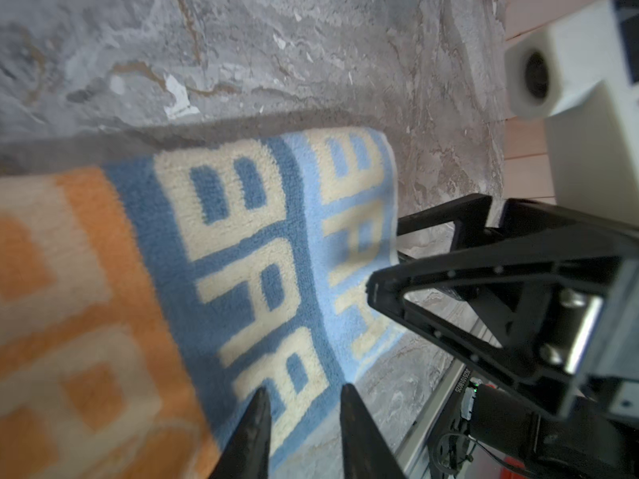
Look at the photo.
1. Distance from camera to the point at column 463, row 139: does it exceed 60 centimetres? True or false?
false
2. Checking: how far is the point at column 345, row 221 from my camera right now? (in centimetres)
13.2 centimetres
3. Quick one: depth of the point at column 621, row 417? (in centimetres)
10.3 centimetres
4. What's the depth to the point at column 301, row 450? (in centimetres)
15.0 centimetres
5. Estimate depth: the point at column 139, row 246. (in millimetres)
71 millimetres
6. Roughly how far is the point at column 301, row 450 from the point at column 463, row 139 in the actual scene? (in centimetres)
32.5 centimetres
